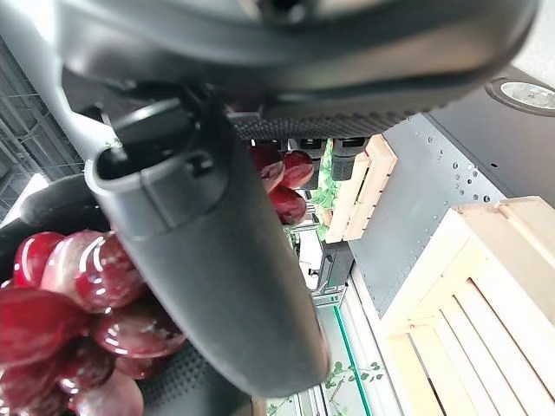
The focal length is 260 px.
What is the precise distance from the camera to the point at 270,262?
0.215 feet

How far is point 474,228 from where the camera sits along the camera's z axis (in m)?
0.341

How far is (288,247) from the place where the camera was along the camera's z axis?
7.6 centimetres

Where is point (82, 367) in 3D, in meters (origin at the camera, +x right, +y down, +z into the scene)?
(-0.070, 0.055, 0.095)

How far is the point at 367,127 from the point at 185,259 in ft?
0.212

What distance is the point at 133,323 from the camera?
9.1 cm

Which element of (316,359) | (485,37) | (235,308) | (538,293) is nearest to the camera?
(485,37)

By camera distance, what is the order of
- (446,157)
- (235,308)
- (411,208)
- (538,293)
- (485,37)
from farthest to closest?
(411,208)
(446,157)
(538,293)
(235,308)
(485,37)

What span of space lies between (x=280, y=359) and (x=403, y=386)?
0.644 m

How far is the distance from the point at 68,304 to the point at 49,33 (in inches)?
3.36

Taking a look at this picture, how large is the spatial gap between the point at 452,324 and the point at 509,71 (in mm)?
685

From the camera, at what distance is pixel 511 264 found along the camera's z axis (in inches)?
12.07

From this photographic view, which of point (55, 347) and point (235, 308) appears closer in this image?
point (235, 308)

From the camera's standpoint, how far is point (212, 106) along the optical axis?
0.054 metres

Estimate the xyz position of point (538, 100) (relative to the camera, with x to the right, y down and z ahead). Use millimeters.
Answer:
(603, -262, 586)

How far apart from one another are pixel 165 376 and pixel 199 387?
1.7 cm

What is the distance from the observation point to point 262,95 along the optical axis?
0.055 metres

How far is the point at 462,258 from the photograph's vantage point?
422mm

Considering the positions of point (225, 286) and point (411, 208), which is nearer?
point (225, 286)

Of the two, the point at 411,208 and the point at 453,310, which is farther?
the point at 411,208

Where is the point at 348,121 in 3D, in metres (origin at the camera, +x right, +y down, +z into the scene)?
(0.021, -0.027, 0.074)

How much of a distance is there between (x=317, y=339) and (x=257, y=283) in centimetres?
3.9

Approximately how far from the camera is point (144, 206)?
51 millimetres
